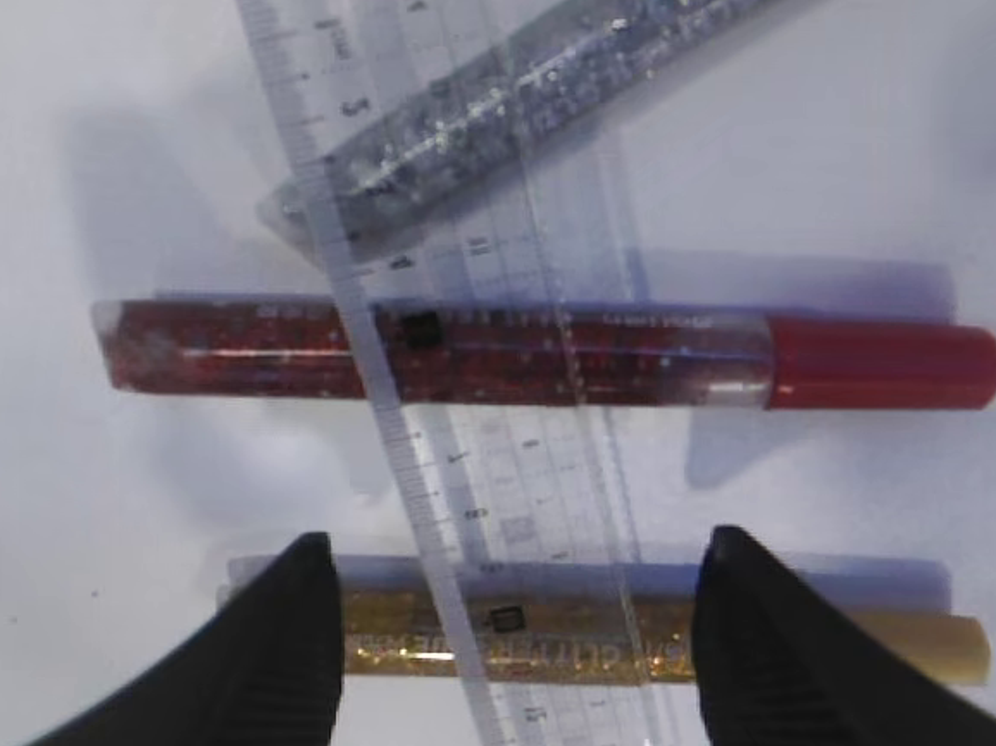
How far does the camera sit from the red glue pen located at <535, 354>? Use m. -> 0.12 meters.
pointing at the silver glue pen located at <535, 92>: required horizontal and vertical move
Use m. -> Right: 0.00 meters, then up: 0.06 meters.
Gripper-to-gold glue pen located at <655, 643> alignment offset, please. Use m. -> Right: 0.02 meters, then down: 0.03 meters.
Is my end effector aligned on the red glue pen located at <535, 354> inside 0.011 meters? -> No.
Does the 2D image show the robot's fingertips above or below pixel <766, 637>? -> Above.
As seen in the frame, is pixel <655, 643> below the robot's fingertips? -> Yes.
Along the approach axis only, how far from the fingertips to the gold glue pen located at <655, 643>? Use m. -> 0.01 meters.
